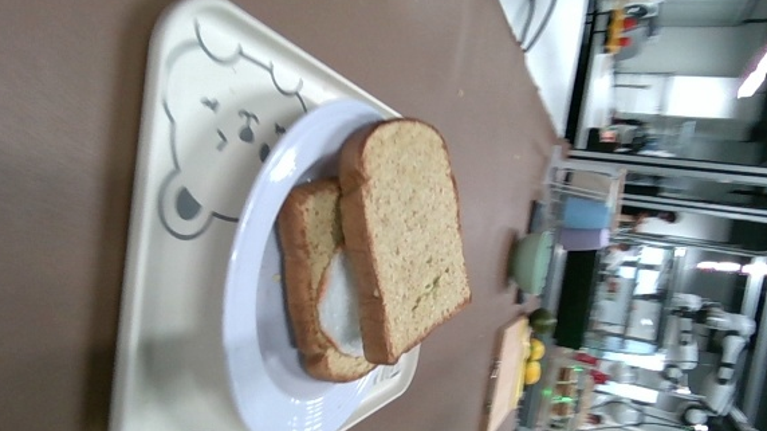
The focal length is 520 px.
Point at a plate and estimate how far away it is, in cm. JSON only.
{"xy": [291, 410], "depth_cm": 34.0}
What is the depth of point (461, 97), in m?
0.600
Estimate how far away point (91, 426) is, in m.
0.223
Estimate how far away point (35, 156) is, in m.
0.184
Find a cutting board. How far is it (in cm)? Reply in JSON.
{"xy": [506, 372], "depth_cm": 114.2}
